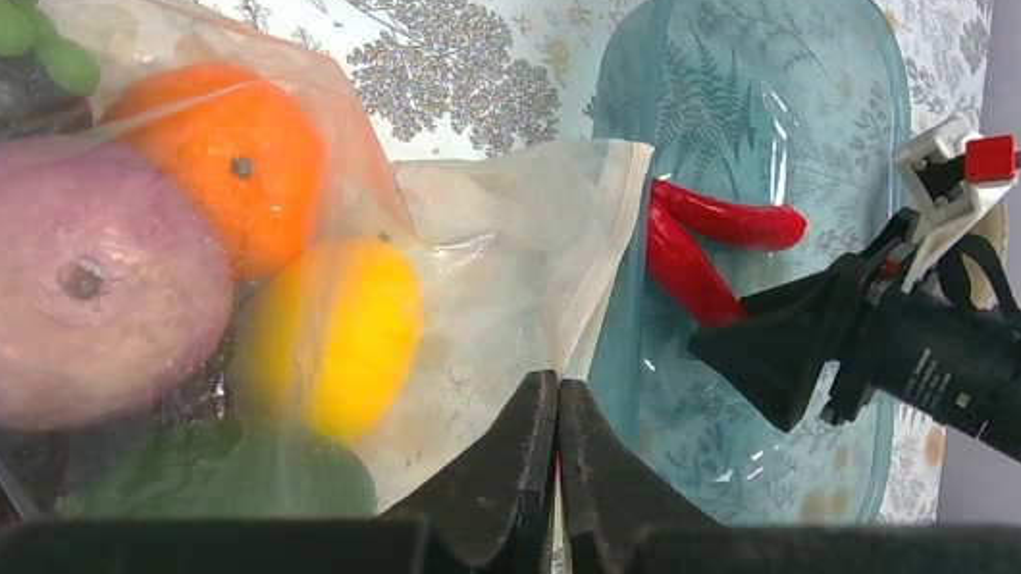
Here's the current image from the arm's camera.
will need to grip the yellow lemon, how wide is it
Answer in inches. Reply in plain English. The yellow lemon has a width of 2.4 inches.
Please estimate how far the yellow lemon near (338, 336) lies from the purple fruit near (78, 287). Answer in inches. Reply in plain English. A string stretched from the yellow lemon to the purple fruit would measure 3.5 inches.
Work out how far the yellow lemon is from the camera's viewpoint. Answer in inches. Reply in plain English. The z-distance from the camera to the yellow lemon is 10.6 inches.
